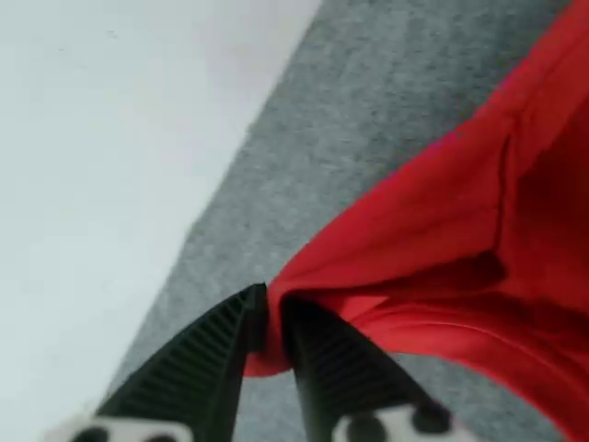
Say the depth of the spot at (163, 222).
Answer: roughly 35.7 centimetres
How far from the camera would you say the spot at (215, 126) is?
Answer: roughly 32.9 centimetres
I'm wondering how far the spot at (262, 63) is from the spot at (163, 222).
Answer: roughly 15.5 centimetres
